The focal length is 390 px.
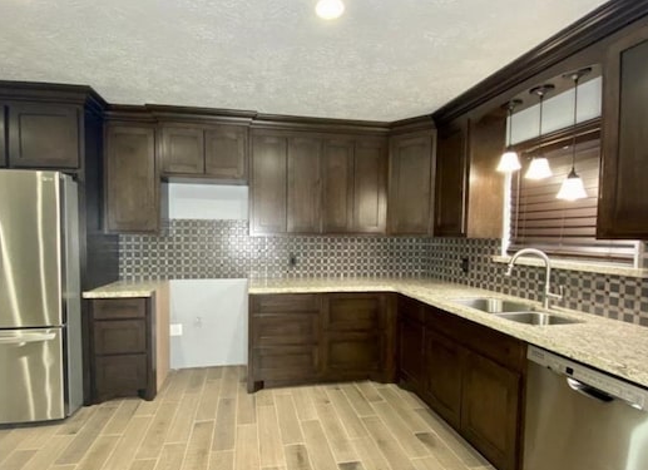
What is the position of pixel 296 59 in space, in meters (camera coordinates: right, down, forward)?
(-0.17, -1.04, 2.33)

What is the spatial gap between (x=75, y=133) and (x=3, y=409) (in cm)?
192

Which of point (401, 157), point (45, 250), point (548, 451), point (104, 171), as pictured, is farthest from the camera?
point (401, 157)

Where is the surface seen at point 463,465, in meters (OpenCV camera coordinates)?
(0.80, 1.35, 2.27)

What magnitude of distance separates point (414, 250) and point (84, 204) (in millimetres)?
3005

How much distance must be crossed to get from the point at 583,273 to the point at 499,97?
124cm

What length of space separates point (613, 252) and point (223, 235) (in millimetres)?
2916

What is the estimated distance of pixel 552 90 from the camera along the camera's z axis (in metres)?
2.50

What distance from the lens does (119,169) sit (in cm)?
304

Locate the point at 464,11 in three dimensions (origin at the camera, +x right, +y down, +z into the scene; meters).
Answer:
(0.66, -1.06, 1.94)

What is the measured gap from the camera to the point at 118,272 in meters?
3.36

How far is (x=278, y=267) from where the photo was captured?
12.3 ft

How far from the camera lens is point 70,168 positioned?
267cm

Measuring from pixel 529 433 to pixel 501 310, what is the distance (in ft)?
3.38

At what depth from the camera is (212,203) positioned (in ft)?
11.8

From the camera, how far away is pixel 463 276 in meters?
3.51

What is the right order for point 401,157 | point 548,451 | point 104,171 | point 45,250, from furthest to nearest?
point 401,157, point 104,171, point 45,250, point 548,451

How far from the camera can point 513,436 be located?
6.77 ft

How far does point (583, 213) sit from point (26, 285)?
143 inches

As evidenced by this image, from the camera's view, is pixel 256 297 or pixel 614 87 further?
pixel 256 297

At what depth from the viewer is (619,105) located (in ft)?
6.16

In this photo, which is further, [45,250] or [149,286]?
[149,286]

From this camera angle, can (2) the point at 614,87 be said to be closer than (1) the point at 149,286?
Yes
